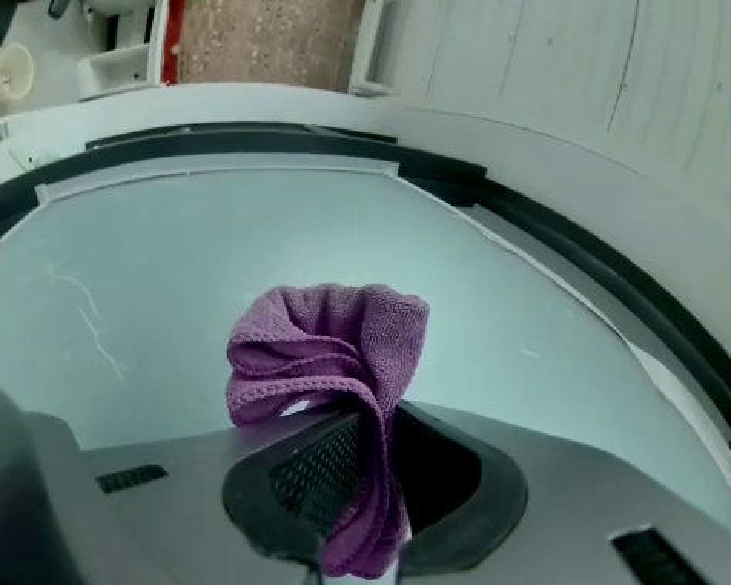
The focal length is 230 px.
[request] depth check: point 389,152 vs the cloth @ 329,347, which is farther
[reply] point 389,152
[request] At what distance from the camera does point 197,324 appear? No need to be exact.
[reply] about 18 centimetres
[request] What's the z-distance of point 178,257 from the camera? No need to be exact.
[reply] about 25 centimetres
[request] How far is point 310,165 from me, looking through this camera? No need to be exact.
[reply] about 68 centimetres
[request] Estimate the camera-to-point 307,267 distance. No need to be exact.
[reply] about 27 centimetres
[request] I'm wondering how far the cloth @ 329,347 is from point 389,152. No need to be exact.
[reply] about 85 centimetres
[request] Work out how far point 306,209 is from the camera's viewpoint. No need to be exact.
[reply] about 41 centimetres
